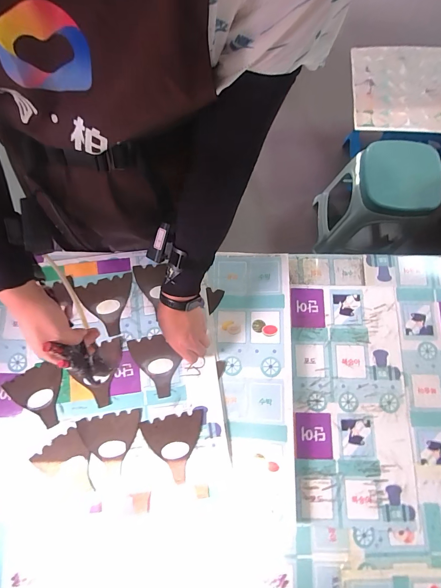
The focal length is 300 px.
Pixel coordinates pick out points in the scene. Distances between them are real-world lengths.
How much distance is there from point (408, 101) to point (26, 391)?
163.9 cm

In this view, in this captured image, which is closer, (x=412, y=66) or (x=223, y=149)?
(x=223, y=149)

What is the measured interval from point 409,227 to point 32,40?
176.2 centimetres

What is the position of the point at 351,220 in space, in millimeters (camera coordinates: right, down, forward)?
(527, -296, 1256)

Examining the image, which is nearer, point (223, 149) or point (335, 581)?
point (223, 149)

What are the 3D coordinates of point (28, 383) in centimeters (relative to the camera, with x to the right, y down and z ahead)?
(-39.2, 18.4, 60.7)

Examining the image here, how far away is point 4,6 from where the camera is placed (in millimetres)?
202

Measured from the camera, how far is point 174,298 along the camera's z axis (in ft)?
1.685

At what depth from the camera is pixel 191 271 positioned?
48.4 centimetres

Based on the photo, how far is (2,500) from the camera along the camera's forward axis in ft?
1.841

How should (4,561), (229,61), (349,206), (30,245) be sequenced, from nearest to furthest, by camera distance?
(229,61) < (30,245) < (4,561) < (349,206)

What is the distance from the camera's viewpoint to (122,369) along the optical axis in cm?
61.8

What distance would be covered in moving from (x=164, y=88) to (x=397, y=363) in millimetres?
668

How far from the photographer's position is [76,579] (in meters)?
0.534

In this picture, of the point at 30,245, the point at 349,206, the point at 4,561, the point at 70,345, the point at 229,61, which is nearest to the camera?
the point at 229,61

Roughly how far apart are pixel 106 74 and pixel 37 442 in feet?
2.067

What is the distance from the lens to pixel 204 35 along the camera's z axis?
0.225m

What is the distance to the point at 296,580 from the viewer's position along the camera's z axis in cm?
54.4

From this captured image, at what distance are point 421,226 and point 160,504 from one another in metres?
1.693

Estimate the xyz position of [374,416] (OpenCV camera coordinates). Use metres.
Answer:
(0.313, 0.250, 0.624)

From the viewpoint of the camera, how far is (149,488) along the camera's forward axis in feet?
1.856

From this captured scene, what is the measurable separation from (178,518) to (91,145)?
24.62 inches

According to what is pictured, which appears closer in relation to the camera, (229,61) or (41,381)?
(229,61)
